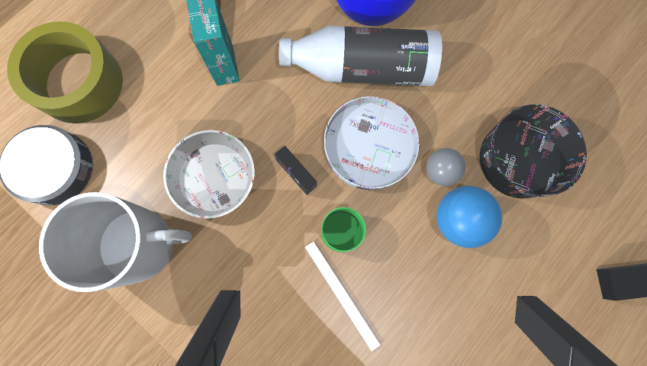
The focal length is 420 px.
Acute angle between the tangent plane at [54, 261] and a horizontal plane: 90 deg
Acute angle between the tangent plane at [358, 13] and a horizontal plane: 81 deg
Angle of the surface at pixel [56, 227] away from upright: 0 deg
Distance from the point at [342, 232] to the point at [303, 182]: 7.5 cm
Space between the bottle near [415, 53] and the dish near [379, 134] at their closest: 1.5 cm
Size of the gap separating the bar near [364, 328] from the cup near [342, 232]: 0.9 cm
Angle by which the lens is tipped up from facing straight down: 11 deg
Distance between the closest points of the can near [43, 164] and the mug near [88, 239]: 4.4 cm
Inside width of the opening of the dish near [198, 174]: 9.3 cm
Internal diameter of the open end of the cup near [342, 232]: 4.4 cm
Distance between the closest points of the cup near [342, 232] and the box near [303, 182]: 3.4 cm
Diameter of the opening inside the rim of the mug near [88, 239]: 8.0 cm
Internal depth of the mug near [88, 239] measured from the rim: 9.6 cm
